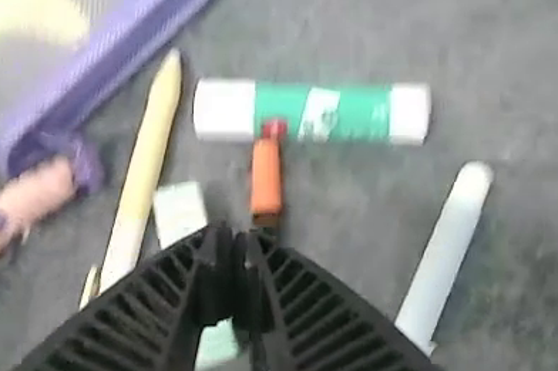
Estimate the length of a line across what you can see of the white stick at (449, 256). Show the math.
Real span ≈ 1.2 cm
Opposite edges: (426, 248), (462, 261)
Span in pixels = √((462 − 426)² + (261 − 248)²) = 38 px
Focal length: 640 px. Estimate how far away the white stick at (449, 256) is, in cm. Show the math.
Depth = focal length × real span / span in pixels = 640 × 1.2 / 38 = 20.2 cm
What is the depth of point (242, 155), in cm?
23.7
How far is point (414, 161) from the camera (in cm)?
23.0
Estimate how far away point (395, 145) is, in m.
0.233
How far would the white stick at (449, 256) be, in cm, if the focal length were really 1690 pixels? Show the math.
Depth = focal length × real span / span in pixels = 1690 × 1.2 / 38 = 53.4 cm
